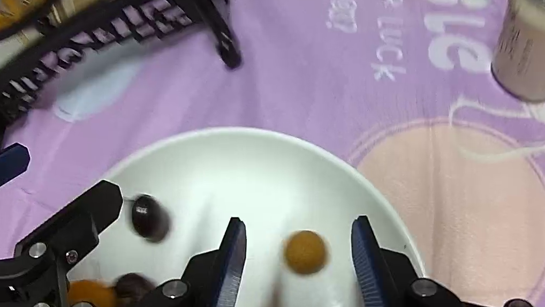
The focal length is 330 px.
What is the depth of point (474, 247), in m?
0.18
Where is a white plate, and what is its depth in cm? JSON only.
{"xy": [252, 152], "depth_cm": 21.4}
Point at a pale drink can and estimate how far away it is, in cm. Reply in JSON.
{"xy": [534, 43], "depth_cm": 18.6}
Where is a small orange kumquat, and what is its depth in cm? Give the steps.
Pixel: (304, 252)
Edges: (282, 252), (328, 252)
Size in pixels = 328 − 282 = 46 px
Real size ≈ 2.6 cm
Distance from the camera = focal length × real size ÷ size in pixels = 330 × 2.6 ÷ 46 = 18.7 cm
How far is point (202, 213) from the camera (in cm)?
21.8
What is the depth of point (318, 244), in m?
0.18
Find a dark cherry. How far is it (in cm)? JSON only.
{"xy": [146, 215], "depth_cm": 20.1}
